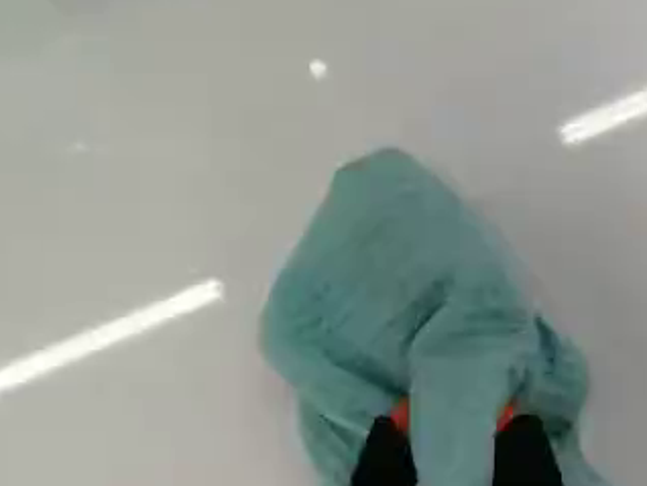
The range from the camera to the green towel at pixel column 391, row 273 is 0.177 m.
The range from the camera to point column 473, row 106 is 0.242 m.
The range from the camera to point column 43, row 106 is 0.346 m.
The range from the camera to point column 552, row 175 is 0.218 m.
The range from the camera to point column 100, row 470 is 0.269 m.
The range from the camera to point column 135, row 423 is 0.268 m.
